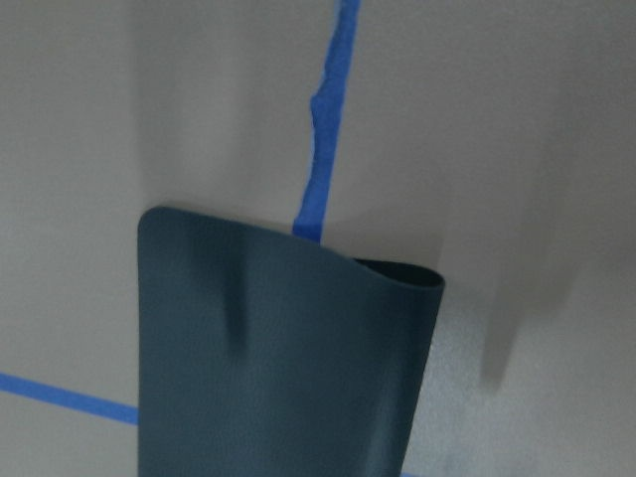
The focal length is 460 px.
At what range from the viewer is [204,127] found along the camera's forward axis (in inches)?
6.00

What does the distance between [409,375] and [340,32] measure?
0.365ft

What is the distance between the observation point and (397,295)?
146 millimetres

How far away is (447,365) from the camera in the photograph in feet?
0.562

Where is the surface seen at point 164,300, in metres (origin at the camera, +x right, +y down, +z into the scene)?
(-0.059, 0.024, 0.174)

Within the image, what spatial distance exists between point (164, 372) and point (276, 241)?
78 mm

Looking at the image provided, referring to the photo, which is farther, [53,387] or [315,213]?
[53,387]

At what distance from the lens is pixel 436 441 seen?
0.608 ft

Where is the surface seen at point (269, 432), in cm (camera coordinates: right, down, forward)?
(-1.9, 7.8, 18.2)

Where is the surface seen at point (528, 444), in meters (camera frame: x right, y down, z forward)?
(0.082, 0.082, 0.179)

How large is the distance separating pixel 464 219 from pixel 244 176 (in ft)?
0.244

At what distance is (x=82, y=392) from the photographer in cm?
20.8

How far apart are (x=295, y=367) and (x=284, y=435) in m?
0.032

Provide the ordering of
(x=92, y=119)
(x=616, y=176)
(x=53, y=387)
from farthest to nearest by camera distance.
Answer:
(x=53, y=387)
(x=92, y=119)
(x=616, y=176)

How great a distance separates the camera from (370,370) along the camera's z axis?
6.17 inches

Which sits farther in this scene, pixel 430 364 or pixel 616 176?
pixel 430 364

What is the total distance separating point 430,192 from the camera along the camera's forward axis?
5.83 inches

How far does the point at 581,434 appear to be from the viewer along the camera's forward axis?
17.4 centimetres

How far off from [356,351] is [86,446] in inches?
6.02

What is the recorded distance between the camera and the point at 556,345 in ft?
0.530

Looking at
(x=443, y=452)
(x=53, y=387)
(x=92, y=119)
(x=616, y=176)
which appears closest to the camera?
(x=616, y=176)

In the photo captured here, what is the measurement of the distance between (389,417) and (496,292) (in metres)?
0.057

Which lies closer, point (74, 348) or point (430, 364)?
point (430, 364)
